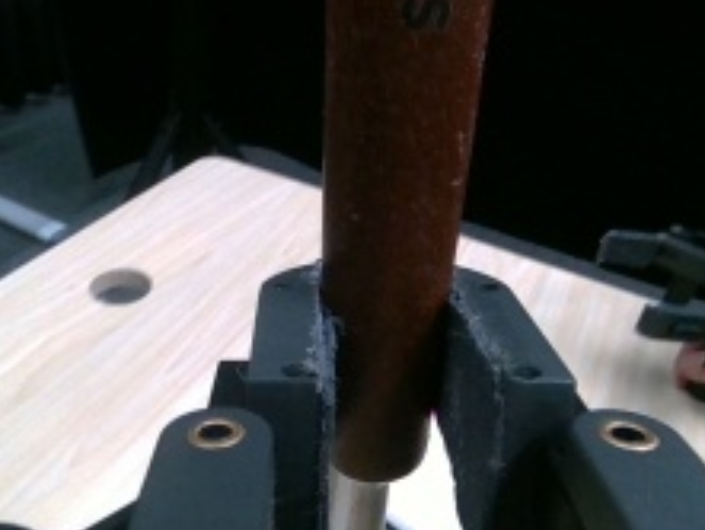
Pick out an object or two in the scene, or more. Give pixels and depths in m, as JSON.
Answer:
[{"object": "reddish-brown handle", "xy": [406, 138], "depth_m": 0.078}]

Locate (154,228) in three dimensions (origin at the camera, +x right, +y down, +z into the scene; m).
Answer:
(-0.187, -0.035, 0.647)

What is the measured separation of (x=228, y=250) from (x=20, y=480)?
0.282m

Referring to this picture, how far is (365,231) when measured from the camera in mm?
83

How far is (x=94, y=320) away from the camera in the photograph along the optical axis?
1.738 feet

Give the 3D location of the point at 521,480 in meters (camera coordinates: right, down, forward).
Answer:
(0.019, 0.024, 0.077)

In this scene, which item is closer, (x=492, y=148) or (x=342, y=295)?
(x=342, y=295)

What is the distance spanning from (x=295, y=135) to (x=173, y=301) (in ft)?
4.794

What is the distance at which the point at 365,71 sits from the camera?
7.6 cm

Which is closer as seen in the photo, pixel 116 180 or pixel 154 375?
pixel 154 375

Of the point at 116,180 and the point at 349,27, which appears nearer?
the point at 349,27

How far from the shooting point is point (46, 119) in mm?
2469

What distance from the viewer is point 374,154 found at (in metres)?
0.079

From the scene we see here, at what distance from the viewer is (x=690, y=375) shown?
51.9 cm

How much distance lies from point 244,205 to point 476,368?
0.636 metres

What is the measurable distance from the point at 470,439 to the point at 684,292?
49.3 centimetres

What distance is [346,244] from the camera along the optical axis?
8.5cm

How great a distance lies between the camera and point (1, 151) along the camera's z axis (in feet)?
7.345
